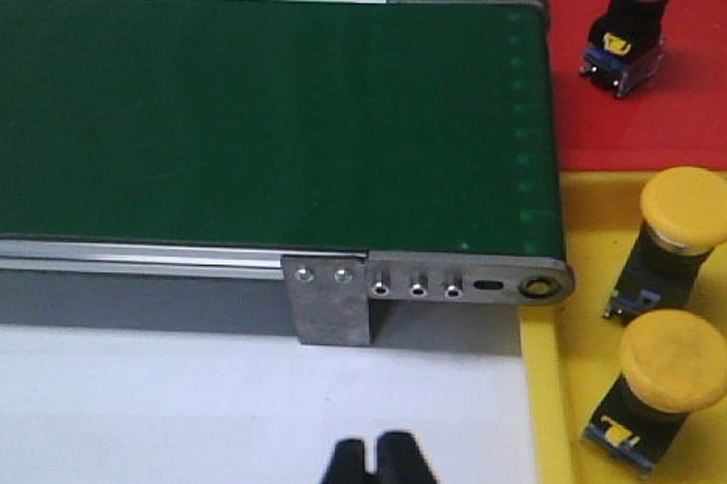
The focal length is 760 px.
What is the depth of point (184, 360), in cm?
35.5
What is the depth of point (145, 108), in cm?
34.1
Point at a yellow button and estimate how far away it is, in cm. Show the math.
Pixel: (676, 360)
Opposite edges: (677, 310), (677, 411)
Size in the image = 411 - 310 = 101 px
Real size ≈ 3.7 cm
Distance from the camera = focal length · real size / size in the image = 760 · 3.7 / 101 = 27.8 cm
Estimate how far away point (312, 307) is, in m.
0.328
